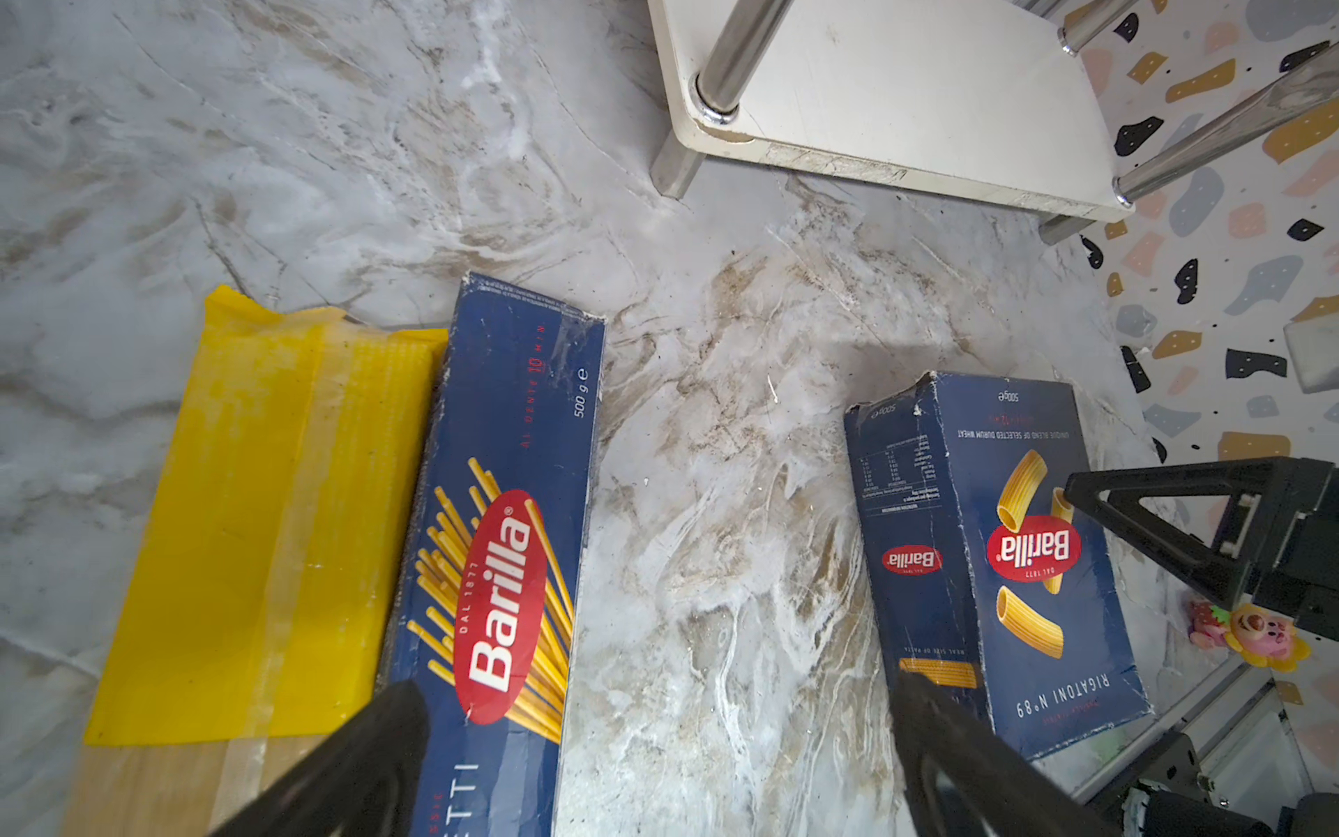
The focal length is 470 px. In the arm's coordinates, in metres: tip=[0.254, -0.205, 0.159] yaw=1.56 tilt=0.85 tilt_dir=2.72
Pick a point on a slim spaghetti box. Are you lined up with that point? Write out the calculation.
Slim spaghetti box: pixel (481, 626)
Where the gripper would land if lowered vertically: (551, 643)
Error right in the image ≈ -0.027 m
Error up in the image ≈ 0.007 m
Image right, in the arm's axes = (cos(yaw), sin(yaw)) = (cos(1.56), sin(1.56)) = (0.011, 1.000)
Image up, in the arm's axes = (-sin(yaw), cos(yaw)) = (-1.000, 0.011)
Move = error right × image right + error up × image up = -0.027 × (0.011, 1.000) + 0.007 × (-1.000, 0.011) = (-0.007, -0.027) m
Goal = tip + move = (0.254, -0.205) + (-0.007, -0.027) = (0.247, -0.232) m
Length of the move = √((-0.007)² + (-0.027)²) = 0.028 m
Lined up (within 0.02 m)? 0.028 ≥ 0.02, so no
